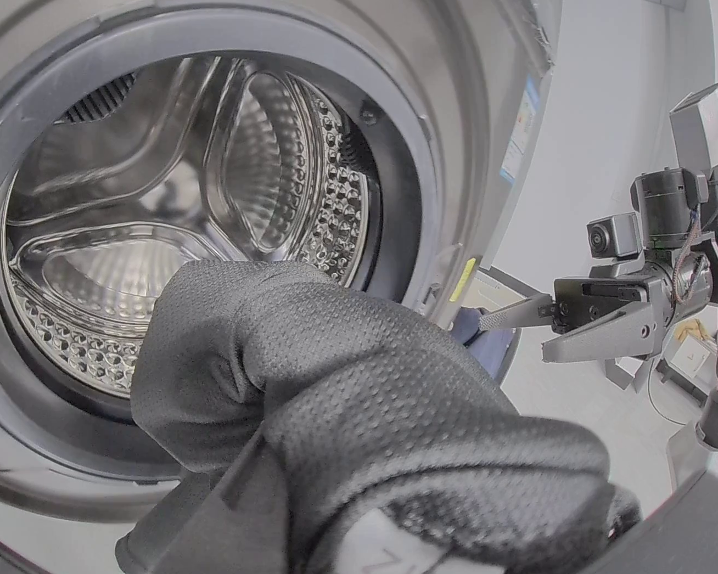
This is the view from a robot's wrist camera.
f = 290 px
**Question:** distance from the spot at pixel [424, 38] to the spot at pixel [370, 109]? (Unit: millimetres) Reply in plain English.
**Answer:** roughly 62 millimeters

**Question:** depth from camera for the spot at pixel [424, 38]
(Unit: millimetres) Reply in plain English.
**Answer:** About 134 millimeters from the camera.

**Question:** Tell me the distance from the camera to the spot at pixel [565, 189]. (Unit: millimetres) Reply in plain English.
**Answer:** Estimated at 1834 millimeters.

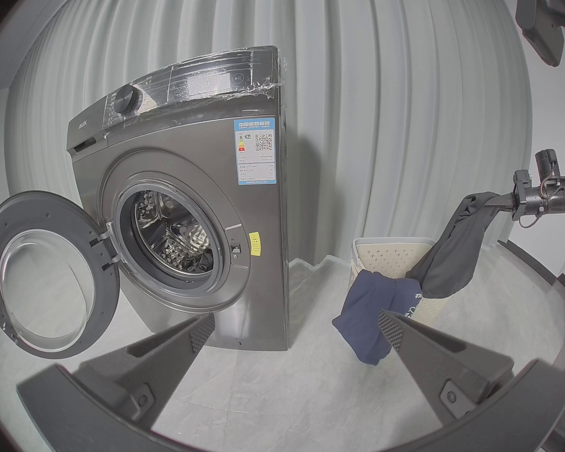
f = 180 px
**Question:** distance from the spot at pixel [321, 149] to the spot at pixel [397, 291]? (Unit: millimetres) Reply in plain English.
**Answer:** roughly 633 millimeters

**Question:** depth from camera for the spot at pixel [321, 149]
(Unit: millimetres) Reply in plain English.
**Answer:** About 729 millimeters from the camera.

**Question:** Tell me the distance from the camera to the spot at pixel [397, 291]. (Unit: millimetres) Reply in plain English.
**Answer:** Estimated at 366 millimeters.

